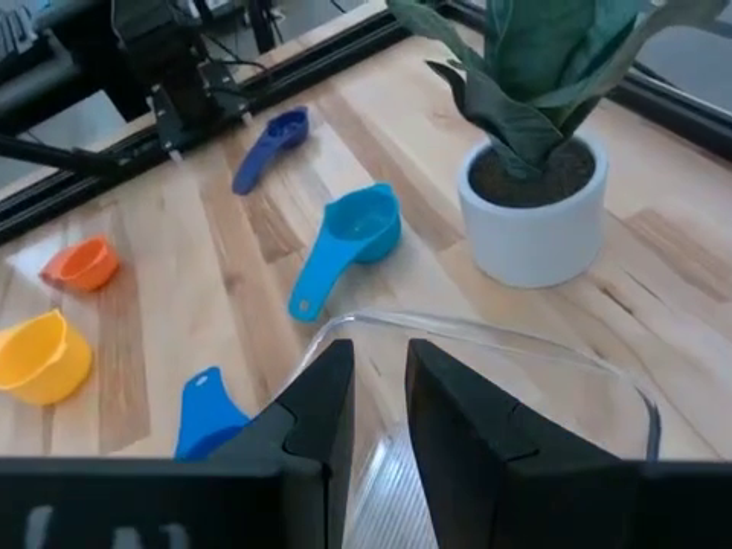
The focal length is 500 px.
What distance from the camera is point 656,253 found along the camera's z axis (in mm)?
358

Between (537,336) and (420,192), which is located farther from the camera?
(420,192)

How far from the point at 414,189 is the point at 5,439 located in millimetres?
428

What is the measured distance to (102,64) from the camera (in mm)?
897

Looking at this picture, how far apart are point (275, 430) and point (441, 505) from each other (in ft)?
0.110

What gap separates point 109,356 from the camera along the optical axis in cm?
44.3

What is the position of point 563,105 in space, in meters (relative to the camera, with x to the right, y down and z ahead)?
(0.106, -0.091, 0.273)

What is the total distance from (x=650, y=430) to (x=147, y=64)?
609mm

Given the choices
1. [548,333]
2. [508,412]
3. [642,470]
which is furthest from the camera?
[548,333]

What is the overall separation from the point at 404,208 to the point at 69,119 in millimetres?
808

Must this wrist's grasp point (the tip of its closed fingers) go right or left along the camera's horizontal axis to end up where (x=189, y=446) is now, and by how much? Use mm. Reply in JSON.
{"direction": "left", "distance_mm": 114}

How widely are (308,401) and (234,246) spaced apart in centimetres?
44.3

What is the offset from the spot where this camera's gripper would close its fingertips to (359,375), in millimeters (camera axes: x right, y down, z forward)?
(-10, 54, 248)

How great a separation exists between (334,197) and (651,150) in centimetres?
28.3

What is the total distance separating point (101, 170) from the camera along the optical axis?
651 millimetres

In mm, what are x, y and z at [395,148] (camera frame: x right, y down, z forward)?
(31, -133, 531)

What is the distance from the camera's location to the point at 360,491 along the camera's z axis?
303 millimetres

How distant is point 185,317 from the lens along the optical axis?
0.448 metres

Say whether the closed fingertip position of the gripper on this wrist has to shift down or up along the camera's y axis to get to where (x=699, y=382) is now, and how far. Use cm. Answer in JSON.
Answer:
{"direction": "down", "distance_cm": 4.3}

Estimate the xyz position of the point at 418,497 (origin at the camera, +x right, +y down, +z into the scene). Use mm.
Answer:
(31, 131, 292)

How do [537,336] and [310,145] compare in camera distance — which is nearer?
[537,336]

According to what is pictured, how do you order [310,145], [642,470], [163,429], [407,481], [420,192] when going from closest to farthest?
[642,470] → [407,481] → [163,429] → [420,192] → [310,145]

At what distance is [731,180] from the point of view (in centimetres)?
38.3

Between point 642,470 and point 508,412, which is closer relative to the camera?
point 642,470

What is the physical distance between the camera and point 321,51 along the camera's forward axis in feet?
2.359

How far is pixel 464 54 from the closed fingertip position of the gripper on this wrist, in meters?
0.213

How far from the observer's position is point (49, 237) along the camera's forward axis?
2.047 ft
